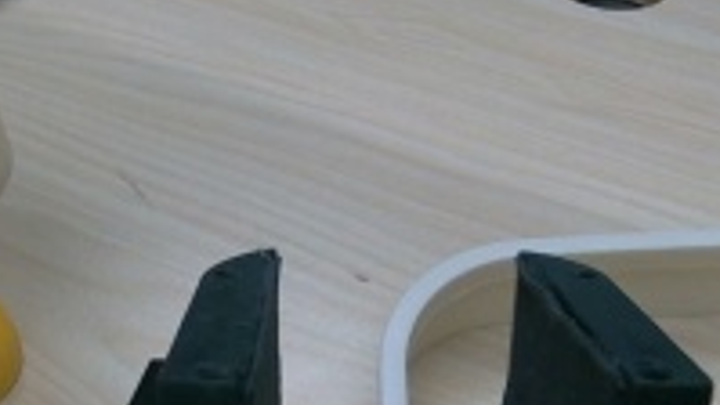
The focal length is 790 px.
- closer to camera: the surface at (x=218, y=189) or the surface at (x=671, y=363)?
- The surface at (x=671, y=363) is closer.
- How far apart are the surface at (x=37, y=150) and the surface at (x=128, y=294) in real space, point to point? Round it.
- I get 3 inches.
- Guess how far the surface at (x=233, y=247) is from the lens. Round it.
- 10 inches from the camera.
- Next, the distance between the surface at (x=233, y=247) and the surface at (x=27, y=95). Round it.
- 5 inches
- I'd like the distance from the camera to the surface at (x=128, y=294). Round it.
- That's 9 inches.
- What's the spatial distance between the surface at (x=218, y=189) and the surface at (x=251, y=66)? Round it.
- It's about 3 inches.
